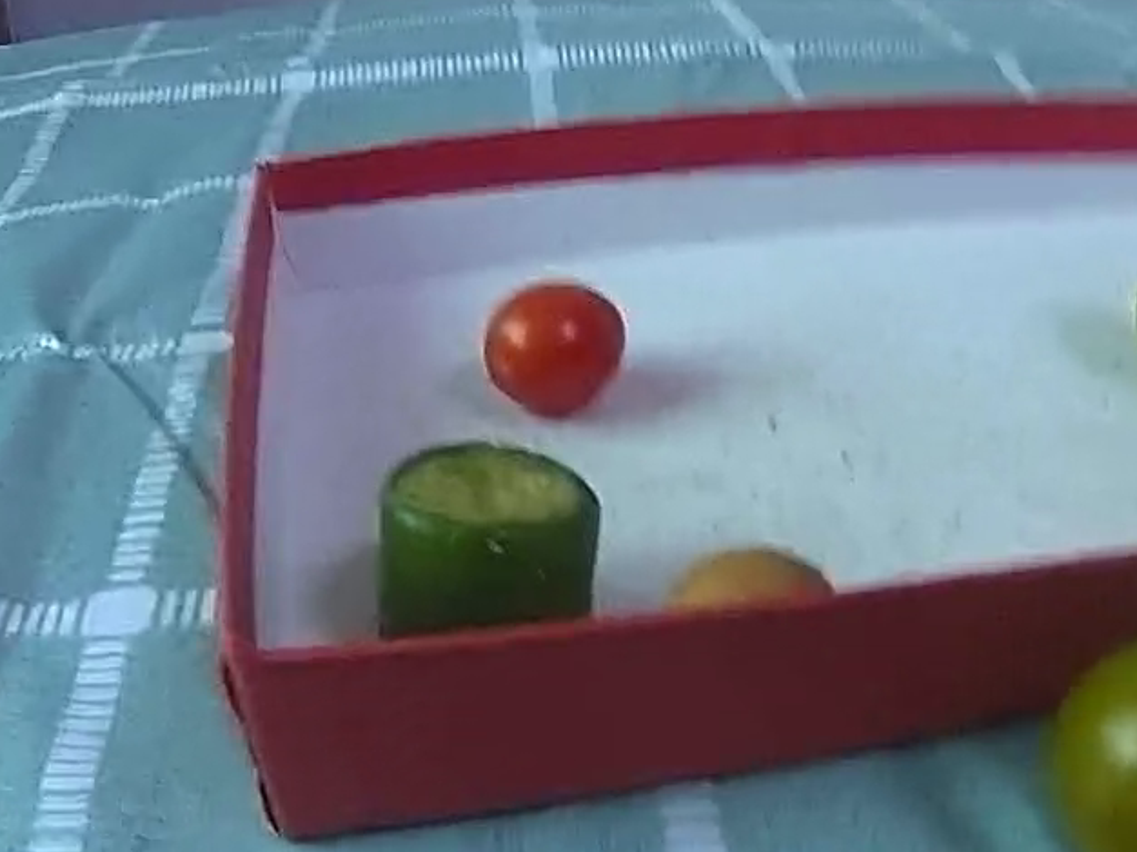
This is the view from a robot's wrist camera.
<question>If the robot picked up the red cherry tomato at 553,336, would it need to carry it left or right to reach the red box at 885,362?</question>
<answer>right</answer>
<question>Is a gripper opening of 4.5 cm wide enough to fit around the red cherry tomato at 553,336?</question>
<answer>Yes.</answer>
